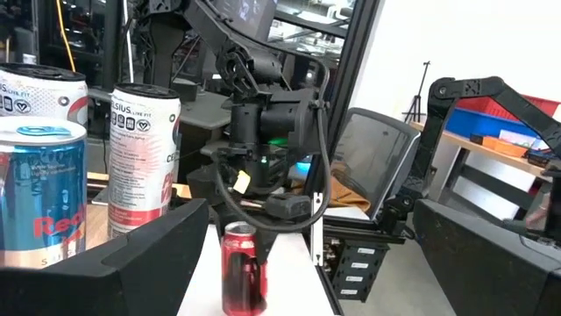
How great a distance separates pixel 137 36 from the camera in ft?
1.613

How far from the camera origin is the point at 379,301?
1720 mm

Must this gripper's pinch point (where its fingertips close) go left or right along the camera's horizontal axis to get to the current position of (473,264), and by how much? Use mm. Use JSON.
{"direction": "right", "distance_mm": 42}

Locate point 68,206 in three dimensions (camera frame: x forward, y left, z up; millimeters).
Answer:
(180, 137, -29)

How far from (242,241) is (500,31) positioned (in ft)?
11.958

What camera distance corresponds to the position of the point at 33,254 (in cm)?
17.3

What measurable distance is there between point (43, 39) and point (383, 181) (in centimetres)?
308.8

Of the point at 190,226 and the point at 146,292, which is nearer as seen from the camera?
the point at 146,292

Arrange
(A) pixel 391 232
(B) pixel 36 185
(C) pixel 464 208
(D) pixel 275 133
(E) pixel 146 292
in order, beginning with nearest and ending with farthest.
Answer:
(E) pixel 146 292 < (B) pixel 36 185 < (D) pixel 275 133 < (A) pixel 391 232 < (C) pixel 464 208

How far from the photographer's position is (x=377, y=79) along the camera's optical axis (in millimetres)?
3382

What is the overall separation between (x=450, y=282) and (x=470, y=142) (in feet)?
7.263

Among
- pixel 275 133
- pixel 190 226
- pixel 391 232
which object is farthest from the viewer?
pixel 391 232

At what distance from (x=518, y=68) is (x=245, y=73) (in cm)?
353.8

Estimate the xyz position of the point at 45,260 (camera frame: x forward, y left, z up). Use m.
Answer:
(0.178, 0.151, -0.063)

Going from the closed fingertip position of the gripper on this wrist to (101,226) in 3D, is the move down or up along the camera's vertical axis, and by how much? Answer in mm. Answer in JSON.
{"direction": "down", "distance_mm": 51}

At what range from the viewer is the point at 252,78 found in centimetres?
34.5

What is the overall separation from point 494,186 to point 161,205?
9.437ft

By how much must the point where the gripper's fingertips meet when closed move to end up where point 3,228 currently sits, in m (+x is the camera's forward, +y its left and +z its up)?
(0.054, 0.172, -0.020)

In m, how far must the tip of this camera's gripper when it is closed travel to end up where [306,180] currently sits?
0.535

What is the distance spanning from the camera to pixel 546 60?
2.673 meters

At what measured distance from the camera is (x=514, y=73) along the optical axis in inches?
111.42

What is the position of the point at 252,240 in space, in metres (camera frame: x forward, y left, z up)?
(0.363, 0.039, -0.102)

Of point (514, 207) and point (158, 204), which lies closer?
point (158, 204)

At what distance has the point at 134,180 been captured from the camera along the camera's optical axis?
25.2 cm

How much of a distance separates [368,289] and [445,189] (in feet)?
8.109

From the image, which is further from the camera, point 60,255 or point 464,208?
point 464,208

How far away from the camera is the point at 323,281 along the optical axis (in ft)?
1.728
